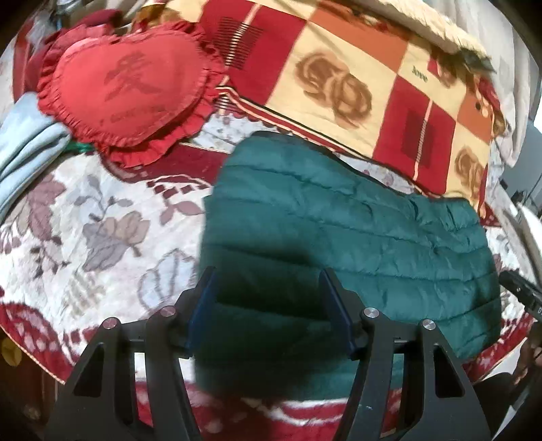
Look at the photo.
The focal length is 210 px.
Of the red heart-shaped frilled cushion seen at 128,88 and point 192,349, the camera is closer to point 192,349.
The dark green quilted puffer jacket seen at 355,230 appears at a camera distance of 0.17 m.
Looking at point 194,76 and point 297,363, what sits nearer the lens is point 297,363.
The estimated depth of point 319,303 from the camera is 0.14 m.
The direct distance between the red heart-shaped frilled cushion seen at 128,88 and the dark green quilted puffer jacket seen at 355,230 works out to 0.45 m.
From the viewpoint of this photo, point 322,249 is 0.16 m away.
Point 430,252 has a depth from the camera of 0.17 m.
